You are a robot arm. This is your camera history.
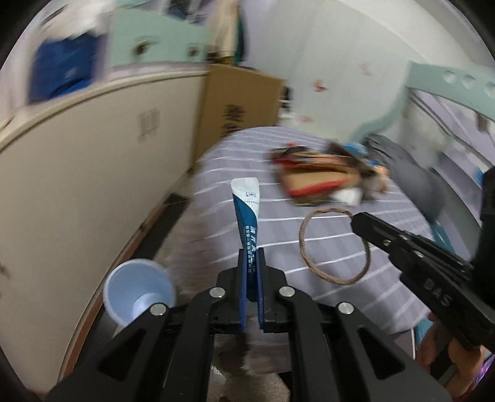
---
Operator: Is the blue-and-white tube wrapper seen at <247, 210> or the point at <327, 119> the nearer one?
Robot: It looks like the blue-and-white tube wrapper seen at <247, 210> is nearer.
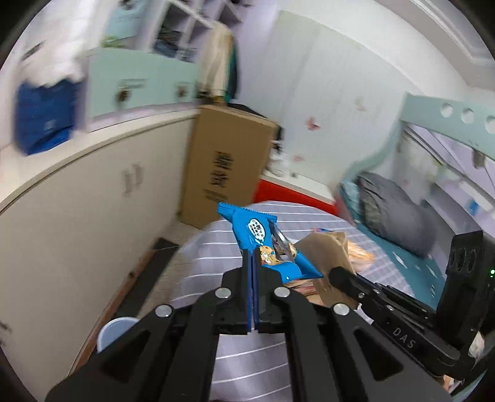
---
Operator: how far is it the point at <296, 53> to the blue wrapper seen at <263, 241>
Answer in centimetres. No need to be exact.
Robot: Close to 171 cm.
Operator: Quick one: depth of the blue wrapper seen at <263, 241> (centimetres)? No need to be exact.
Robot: The depth is 15 cm.
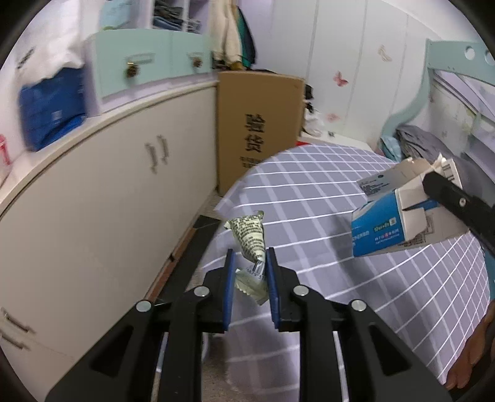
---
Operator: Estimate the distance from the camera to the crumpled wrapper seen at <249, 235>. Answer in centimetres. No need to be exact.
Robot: About 13 cm.
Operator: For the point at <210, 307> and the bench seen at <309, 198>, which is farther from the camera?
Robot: The bench seen at <309, 198> is deeper.
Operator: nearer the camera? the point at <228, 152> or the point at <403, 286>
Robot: I'd say the point at <403, 286>.
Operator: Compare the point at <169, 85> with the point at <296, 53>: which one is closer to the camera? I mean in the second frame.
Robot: The point at <169, 85> is closer to the camera.
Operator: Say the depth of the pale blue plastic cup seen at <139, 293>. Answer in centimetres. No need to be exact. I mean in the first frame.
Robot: Looks like 67 cm.
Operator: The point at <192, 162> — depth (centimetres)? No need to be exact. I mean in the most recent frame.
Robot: 90 cm or so.
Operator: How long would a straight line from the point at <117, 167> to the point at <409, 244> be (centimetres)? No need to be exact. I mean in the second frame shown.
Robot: It comes to 191 cm.
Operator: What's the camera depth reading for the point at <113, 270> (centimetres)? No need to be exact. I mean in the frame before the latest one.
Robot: Depth: 66 cm.
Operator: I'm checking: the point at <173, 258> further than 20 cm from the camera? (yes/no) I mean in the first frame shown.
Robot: Yes
